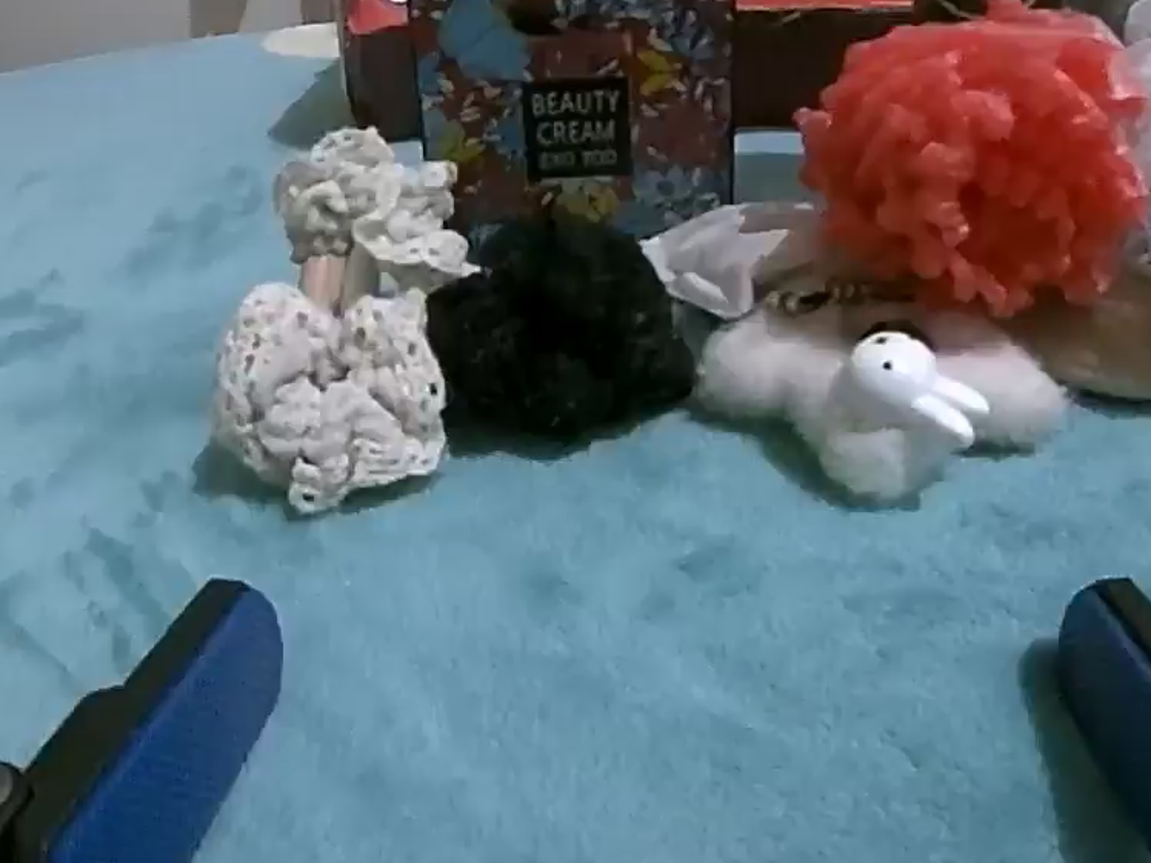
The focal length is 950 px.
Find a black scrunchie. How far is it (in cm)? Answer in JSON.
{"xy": [559, 353], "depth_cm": 14.1}
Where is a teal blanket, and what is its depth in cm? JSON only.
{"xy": [667, 791], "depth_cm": 9.3}
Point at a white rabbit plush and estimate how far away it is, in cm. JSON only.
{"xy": [890, 406], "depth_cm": 13.2}
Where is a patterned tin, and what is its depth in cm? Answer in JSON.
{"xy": [574, 91], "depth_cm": 19.1}
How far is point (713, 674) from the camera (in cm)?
10.8
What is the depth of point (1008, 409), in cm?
14.3
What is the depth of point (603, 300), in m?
0.14
